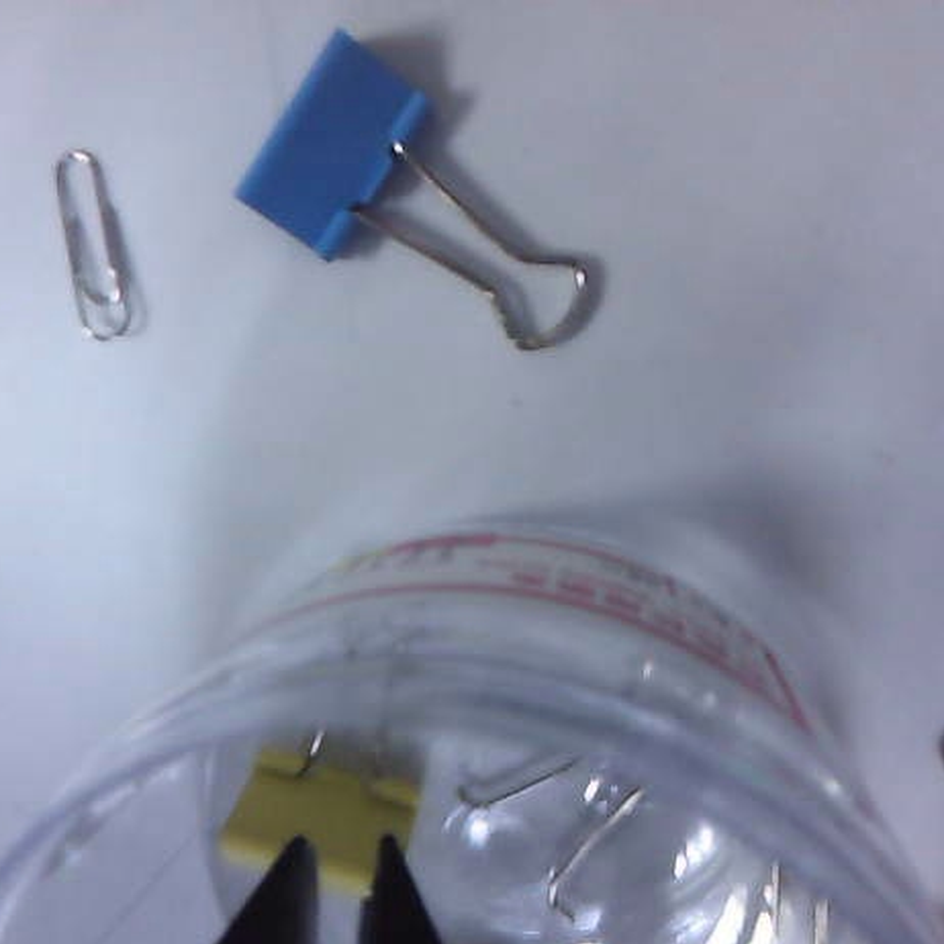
How much approach distance remains between the fingertips and the paper clip at (101, 287) (inches)? Number only.
3
Am I, at my fingertips, closer than 7 inches to the blue binder clip at (350, 123)?
Yes.
hand lined up w/ the paper clip at (101, 287) to within 1 inch?
No.
